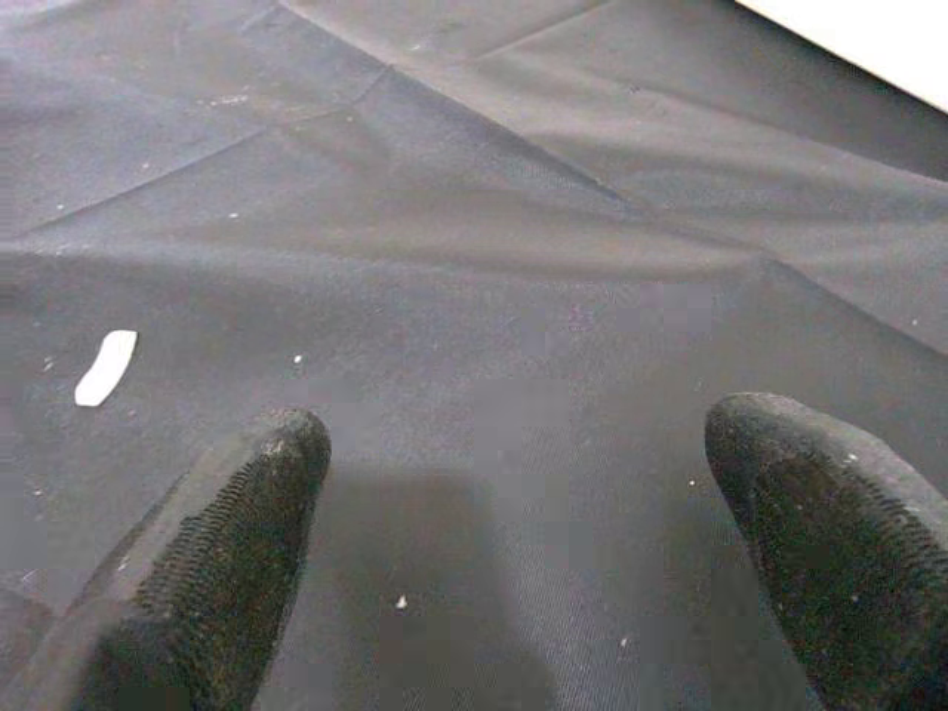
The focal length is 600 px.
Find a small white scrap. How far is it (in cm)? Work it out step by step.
Location: (104, 369)
Edge pixels: (85, 406), (128, 331)
Span in the image = sqrt((128 - 85)^2 + (406 - 331)^2) = 86 px
Real span: about 2.1 cm
Depth = focal length * real span / span in the image = 600 * 2.1 / 86 = 14.7 cm
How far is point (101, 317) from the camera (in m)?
0.156
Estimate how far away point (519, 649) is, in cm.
10.7
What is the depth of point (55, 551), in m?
0.121
